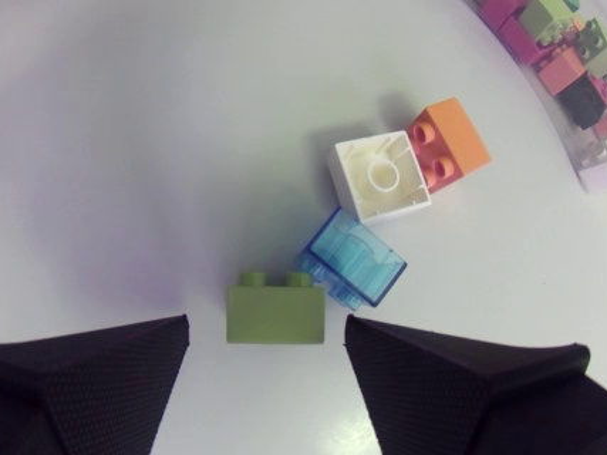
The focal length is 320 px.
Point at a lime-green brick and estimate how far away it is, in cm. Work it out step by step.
Position in the image: (276, 313)
Edges: (228, 308), (323, 308)
Apparent size = 323 - 228 = 95 px
Actual size ≈ 3.1 cm
Depth = focal length * actual size / apparent size = 320 * 3.1 / 95 = 10.4 cm
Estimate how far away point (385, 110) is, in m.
0.14
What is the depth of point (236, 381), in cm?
12.8
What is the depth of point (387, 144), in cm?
12.0
